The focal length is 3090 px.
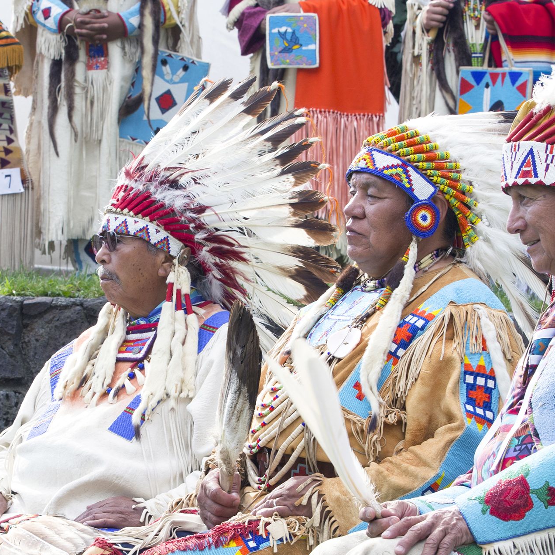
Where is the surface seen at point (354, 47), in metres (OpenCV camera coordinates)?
(0.39, -1.15, 15.51)

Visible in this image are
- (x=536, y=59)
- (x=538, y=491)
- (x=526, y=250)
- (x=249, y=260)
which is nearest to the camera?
(x=538, y=491)

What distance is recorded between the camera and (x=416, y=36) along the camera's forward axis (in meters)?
15.9

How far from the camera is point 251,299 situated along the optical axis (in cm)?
939

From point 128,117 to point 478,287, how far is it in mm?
7701

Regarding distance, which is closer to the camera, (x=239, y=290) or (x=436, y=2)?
(x=239, y=290)

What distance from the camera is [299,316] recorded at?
855cm

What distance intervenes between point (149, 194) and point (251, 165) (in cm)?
32

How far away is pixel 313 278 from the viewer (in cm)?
914

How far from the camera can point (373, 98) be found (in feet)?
51.8

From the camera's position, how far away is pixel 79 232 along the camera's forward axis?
15654 millimetres

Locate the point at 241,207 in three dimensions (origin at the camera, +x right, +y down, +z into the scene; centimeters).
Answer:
(-10, -20, 909)

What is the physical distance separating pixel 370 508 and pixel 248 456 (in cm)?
181

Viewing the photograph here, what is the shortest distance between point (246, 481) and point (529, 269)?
3.09ft

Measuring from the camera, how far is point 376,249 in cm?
821

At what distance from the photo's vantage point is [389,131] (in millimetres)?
8349

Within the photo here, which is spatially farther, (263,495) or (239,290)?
(239,290)

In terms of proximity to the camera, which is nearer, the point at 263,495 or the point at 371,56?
the point at 263,495

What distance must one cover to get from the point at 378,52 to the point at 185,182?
6.66 meters

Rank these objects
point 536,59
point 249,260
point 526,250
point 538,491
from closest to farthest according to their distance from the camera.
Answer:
point 538,491
point 526,250
point 249,260
point 536,59

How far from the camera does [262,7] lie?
1573cm

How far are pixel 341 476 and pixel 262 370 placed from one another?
2.19m

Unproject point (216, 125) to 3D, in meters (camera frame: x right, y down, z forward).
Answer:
(-0.18, -0.45, 9.20)
